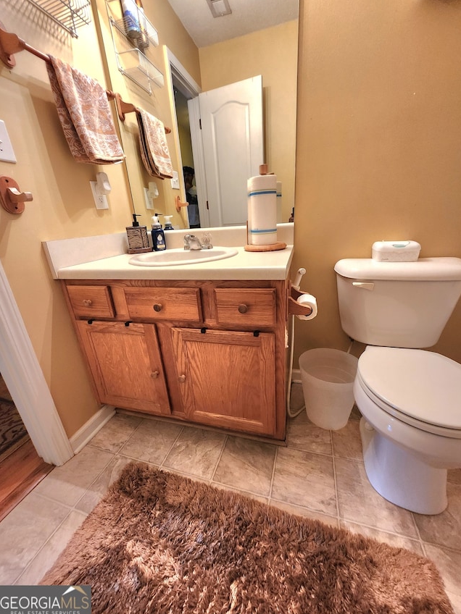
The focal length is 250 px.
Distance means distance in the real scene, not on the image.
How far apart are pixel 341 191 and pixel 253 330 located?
775 millimetres

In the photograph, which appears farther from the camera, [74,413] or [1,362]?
[74,413]

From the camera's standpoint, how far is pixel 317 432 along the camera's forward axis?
118 centimetres

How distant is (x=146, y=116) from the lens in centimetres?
133

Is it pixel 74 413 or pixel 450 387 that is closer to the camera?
pixel 450 387

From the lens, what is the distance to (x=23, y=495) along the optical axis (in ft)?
3.25

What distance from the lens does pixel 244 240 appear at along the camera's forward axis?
4.34ft

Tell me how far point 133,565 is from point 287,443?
0.70 m

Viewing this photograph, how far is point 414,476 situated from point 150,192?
1.81 meters

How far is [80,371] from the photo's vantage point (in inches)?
47.0

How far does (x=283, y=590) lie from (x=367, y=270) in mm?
1089

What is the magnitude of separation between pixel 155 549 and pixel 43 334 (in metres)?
0.88

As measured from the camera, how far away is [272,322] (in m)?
0.85

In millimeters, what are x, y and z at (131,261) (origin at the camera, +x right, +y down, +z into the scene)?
(-428, -197, 1061)

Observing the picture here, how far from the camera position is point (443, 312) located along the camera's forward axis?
1.00 metres

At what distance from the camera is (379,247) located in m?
1.06

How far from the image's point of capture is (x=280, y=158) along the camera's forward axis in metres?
1.19

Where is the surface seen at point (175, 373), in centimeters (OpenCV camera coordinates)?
(-24, 29, 108)

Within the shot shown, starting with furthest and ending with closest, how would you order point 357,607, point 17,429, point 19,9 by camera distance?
point 17,429
point 19,9
point 357,607

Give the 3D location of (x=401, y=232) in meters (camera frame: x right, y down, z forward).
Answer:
(0.77, -0.33, 1.10)

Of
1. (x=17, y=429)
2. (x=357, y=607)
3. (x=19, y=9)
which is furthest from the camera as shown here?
(x=17, y=429)

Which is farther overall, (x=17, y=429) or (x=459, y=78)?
(x=17, y=429)

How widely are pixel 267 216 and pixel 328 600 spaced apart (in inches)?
50.5
